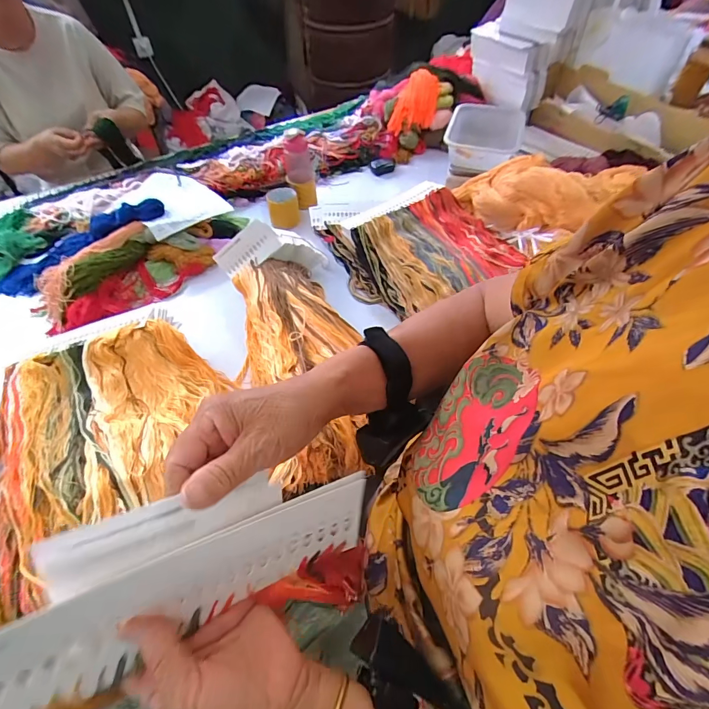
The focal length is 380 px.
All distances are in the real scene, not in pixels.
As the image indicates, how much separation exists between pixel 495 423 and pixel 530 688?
13.0 cm

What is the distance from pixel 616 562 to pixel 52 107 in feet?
5.986

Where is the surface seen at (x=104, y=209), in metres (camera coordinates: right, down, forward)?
(-0.735, -0.421, 1.132)

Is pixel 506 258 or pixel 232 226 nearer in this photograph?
pixel 506 258

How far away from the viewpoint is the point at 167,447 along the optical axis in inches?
23.15

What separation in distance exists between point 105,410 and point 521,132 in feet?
4.694

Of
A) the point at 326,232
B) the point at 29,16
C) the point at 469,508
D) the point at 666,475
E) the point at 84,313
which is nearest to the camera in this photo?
the point at 666,475

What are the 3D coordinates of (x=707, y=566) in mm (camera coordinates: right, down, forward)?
(111, 67, 117)

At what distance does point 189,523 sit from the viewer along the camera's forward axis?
0.724 ft

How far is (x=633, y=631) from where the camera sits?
0.133 metres

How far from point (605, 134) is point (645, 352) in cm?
142.3

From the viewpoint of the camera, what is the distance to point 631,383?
0.164 metres

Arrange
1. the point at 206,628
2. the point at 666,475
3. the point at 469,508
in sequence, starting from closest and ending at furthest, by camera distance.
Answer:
the point at 666,475 < the point at 469,508 < the point at 206,628

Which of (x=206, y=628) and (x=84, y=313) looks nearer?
(x=206, y=628)

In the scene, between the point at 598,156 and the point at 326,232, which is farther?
the point at 598,156

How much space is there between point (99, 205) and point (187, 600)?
1.246 metres

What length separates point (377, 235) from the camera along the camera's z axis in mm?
931

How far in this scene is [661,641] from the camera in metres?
0.121

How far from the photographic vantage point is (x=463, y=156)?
118.1cm

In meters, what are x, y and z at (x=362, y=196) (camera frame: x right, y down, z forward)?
(0.026, -0.517, 1.290)

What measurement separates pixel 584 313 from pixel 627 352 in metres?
0.059

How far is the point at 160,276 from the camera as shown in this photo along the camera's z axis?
3.230 ft

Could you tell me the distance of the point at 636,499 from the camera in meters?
0.143
